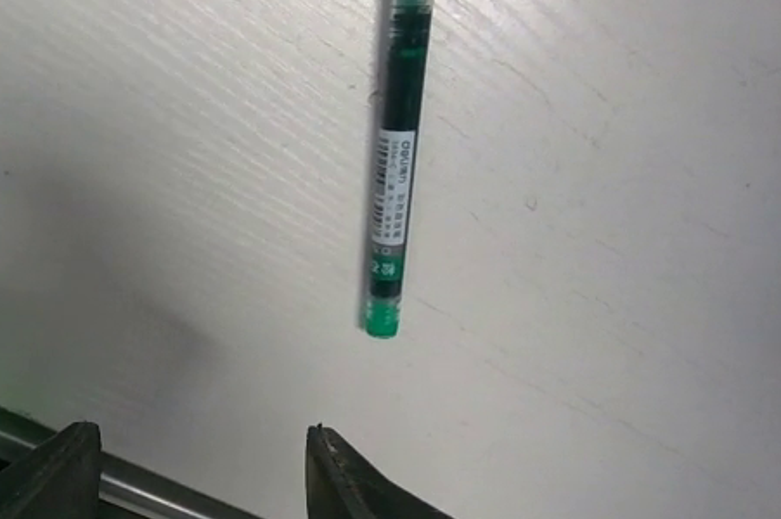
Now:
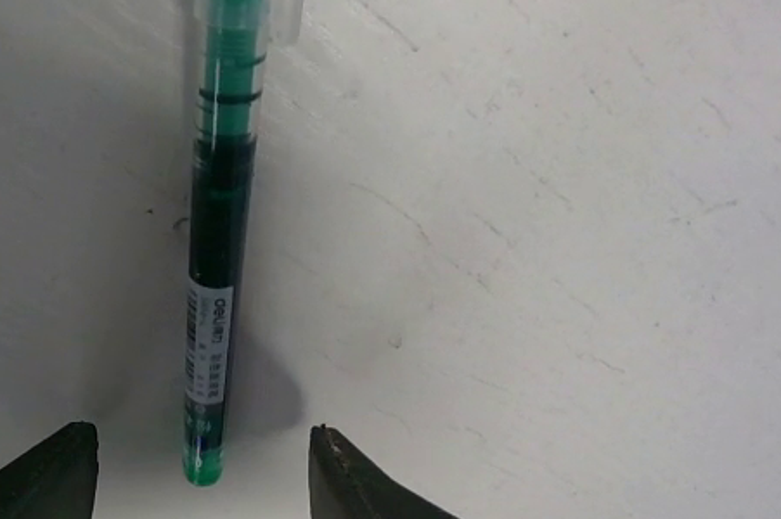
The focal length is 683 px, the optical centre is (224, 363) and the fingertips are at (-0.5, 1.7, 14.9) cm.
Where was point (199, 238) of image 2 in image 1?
[392, 91]
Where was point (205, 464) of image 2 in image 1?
[385, 315]
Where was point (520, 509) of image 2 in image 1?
[651, 395]
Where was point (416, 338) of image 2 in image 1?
[547, 200]
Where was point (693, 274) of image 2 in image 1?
[768, 133]
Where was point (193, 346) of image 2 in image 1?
[382, 191]
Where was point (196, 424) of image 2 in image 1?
[381, 268]
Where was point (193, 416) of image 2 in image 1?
[379, 260]
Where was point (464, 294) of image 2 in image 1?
[583, 157]
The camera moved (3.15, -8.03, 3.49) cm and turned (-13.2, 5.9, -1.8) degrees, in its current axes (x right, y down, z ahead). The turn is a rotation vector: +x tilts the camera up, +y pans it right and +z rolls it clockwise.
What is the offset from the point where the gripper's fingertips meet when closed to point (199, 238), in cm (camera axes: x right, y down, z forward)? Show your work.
In image 1: (392, 91)
Lens distortion: small
Without the rotation = (392, 91) rotated by (13.2, -5.9, 1.8) degrees = (347, -100)
Parallax in y = -100 - 238 = -338 px
Pixels from centre = -100 - 363 = -463 px
Depth = (focal length * move down - pixels from centre * move ahead) / parallax = (683 * (-8.03) - (-463) * 3.49) / (-338) = (-5484.49 - (-1615.87)) / (-338) = -3868.62 / (-338) = 11.4 cm
Right of the camera = (x - centre x) * depth / focal length = (199 - 224) * 11.4 / 683 = -0.4 cm
Down from the camera = (y - centre y) * depth / focal length = (238 - 363) * 11.4 / 683 = -2.1 cm
From the fingertips = (right, down, depth) - fingertips = (-0.4, -2.1, 11.4) - (-0.5, 1.7, 14.9) = (0.1, -3.8, -3.5) cm
Between the fingers? no
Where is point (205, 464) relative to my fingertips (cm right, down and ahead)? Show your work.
In image 1: (385, 315)
Lens distortion: small
Without the rotation = (385, 315) rotated by (13.2, -5.9, 1.8) degrees = (321, 158)
Parallax in y = 158 - 464 = -306 px
Pixels from centre = 158 - 363 = -205 px
Depth = (focal length * move down - pixels from centre * move ahead) / parallax = (683 * (-8.03) - (-205) * 3.49) / (-306) = (-5484.49 - (-715.45)) / (-306) = -4769.04 / (-306) = 15.6 cm
Right of the camera = (x - centre x) * depth / focal length = (205 - 224) * 15.6 / 683 = -0.4 cm
Down from the camera = (y - centre y) * depth / focal length = (464 - 363) * 15.6 / 683 = 2.3 cm
From the fingertips = (right, down, depth) - fingertips = (-0.4, 2.3, 15.6) - (-0.5, 1.7, 14.9) = (0.1, 0.6, 0.7) cm
Between the fingers? yes
